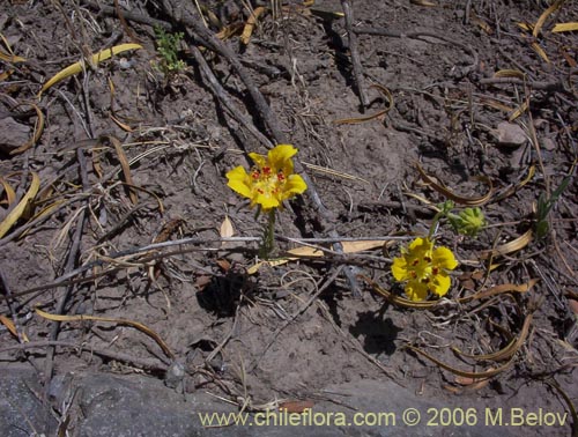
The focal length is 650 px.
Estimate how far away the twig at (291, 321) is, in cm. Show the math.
Edge pixels: (342, 265), (253, 362)
Real size ~ 9.6 cm
Size in the image = sqrt((342 - 253)**2 + (362 - 265)**2) = 132 px
Distance from the camera = focal length * real size / size in the image = 650 * 9.6 / 132 = 47.3 cm
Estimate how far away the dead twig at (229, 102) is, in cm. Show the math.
Edge pixels: (189, 45), (270, 148)
Real size ~ 12.7 cm
Size in the image = sqrt((270 - 189)**2 + (148 - 45)**2) = 131 px
Distance from the camera = focal length * real size / size in the image = 650 * 12.7 / 131 = 63.0 cm
